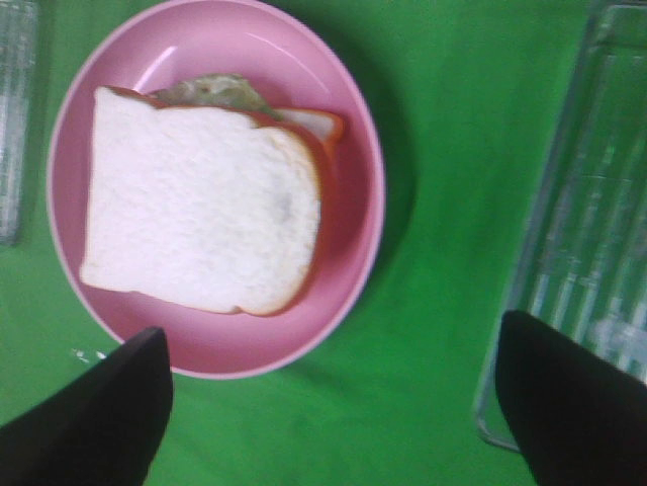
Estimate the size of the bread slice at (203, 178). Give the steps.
Real span ≈ 10.0 cm
Edges: (181, 304), (216, 108)
Apparent span = √((216 - 181)² + (304 - 108)²) = 199 px
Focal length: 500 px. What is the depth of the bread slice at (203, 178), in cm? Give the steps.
Distance = focal length × real span / apparent span = 500 × 10.0 / 199 = 25.1 cm
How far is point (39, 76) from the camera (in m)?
0.340
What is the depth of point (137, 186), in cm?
25.5
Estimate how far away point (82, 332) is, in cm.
35.6
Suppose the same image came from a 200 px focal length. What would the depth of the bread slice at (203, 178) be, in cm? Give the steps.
Distance = focal length × real span / apparent span = 200 × 10.0 / 199 = 10.1 cm
